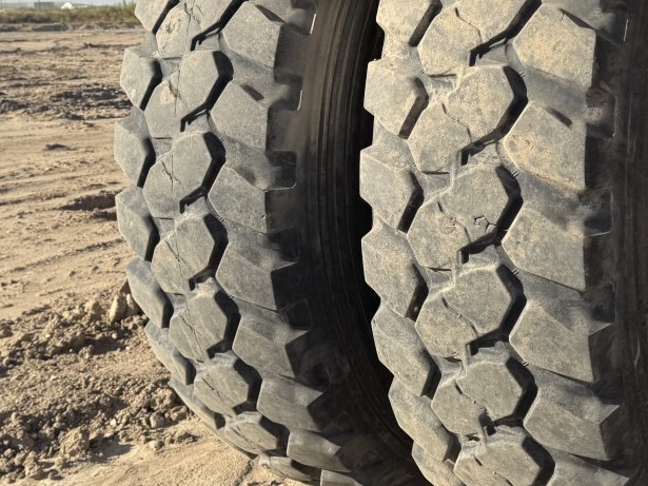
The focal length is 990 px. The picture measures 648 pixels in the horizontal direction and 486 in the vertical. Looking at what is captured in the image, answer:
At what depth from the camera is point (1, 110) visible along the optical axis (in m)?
13.1

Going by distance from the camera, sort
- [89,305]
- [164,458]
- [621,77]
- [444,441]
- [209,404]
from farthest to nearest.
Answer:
[89,305]
[164,458]
[209,404]
[444,441]
[621,77]

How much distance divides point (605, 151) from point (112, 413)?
8.19 feet

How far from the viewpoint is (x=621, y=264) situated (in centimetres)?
186

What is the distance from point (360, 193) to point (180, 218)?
0.56 m

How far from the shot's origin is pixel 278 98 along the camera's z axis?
235 centimetres

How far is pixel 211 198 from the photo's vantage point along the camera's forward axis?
2.40m

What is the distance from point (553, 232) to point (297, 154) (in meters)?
0.75

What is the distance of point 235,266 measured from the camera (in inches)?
94.8

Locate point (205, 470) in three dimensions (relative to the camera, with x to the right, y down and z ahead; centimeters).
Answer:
(-38, 73, 333)

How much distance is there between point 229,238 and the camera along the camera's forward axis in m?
2.41

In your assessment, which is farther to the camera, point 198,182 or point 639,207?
point 198,182

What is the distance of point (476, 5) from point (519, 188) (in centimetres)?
37

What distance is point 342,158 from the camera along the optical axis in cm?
243

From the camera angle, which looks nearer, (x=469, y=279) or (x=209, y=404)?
(x=469, y=279)

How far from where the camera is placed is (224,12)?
7.93 ft

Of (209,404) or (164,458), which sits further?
(164,458)

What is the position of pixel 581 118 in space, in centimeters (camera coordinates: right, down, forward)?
(48, -23, 181)

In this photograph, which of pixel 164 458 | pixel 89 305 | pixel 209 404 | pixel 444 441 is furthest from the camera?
pixel 89 305

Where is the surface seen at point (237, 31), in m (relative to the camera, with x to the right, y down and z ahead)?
(-0.21, -0.52, 2.39)

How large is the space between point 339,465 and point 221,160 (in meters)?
0.84

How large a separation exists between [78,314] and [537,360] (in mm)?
3153

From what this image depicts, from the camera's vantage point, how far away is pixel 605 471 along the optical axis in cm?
198
